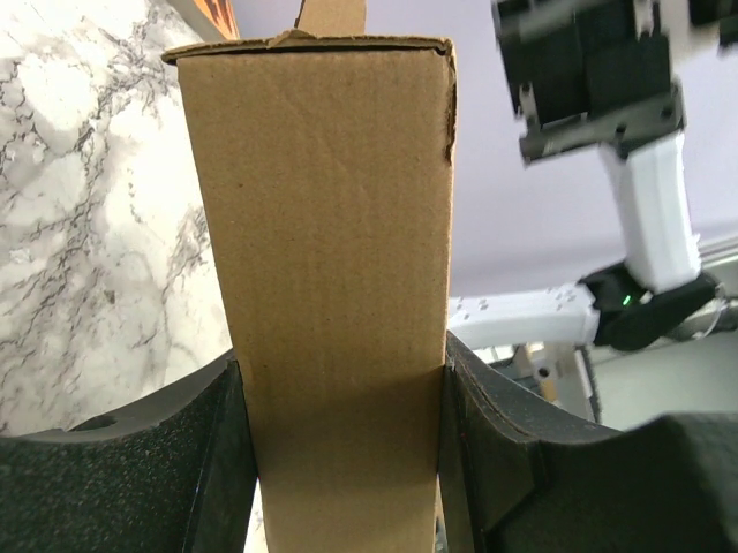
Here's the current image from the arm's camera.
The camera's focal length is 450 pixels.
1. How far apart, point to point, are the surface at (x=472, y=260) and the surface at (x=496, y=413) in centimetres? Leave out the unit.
81.1
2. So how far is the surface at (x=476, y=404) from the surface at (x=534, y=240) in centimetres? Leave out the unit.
81.9
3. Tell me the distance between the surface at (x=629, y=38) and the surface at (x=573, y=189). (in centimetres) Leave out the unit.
53.4
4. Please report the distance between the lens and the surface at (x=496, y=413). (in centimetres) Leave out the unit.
7.9
